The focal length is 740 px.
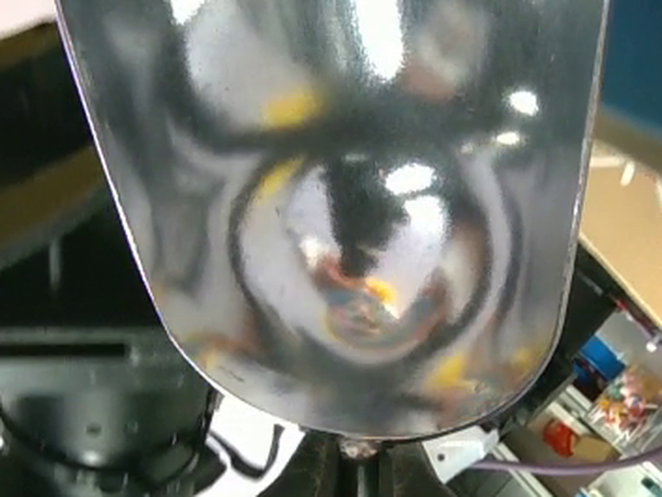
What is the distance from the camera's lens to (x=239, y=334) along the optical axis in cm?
10.6

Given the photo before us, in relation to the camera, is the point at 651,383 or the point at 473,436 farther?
the point at 651,383

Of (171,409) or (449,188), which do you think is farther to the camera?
(171,409)

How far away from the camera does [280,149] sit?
0.289 ft

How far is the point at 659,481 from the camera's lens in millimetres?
2064

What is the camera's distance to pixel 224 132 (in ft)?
0.29

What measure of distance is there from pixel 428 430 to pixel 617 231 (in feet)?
0.48

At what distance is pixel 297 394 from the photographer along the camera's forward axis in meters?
0.11

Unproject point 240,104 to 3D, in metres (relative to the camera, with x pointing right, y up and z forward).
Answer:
(-0.010, 0.016, 0.085)

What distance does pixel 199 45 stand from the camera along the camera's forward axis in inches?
3.24

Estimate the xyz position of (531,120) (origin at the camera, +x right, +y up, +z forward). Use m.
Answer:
(0.023, 0.015, 0.085)

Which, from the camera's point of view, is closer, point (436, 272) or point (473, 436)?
point (436, 272)

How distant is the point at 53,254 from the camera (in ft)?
0.50

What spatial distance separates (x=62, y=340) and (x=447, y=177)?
9.5 centimetres

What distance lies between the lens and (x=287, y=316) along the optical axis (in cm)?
10.3

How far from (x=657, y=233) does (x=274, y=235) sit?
180mm

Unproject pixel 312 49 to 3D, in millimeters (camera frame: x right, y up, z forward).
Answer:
(-2, 21, 81)

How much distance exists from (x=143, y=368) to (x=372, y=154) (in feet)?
0.30

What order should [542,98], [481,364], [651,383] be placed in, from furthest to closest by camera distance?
[651,383]
[481,364]
[542,98]

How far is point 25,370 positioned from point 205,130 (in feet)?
0.29

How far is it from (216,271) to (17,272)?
0.220 feet

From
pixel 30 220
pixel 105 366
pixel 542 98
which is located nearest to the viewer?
pixel 542 98

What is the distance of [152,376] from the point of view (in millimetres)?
163
